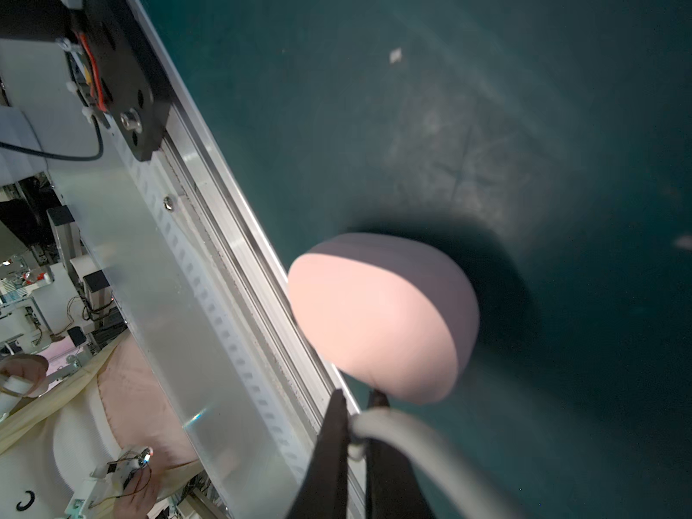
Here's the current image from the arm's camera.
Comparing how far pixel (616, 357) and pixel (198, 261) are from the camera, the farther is pixel (198, 261).
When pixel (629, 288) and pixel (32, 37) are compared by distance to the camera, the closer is pixel (629, 288).
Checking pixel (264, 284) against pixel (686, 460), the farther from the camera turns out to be pixel (264, 284).
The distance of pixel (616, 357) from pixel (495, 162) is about 5 cm.
